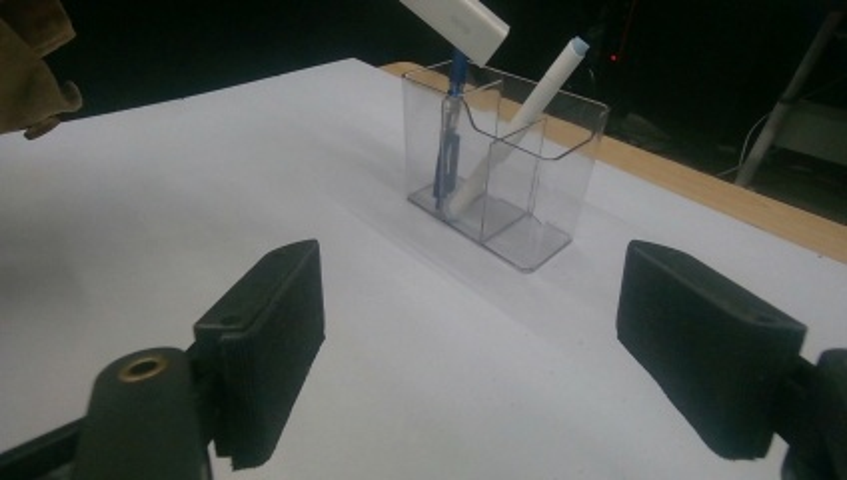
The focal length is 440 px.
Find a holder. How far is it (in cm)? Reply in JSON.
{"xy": [496, 183], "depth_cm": 27.4}
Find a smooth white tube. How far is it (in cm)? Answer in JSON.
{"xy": [572, 55], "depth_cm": 25.9}
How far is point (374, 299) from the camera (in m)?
0.273
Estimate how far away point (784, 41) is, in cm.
137.4
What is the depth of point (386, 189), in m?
0.375
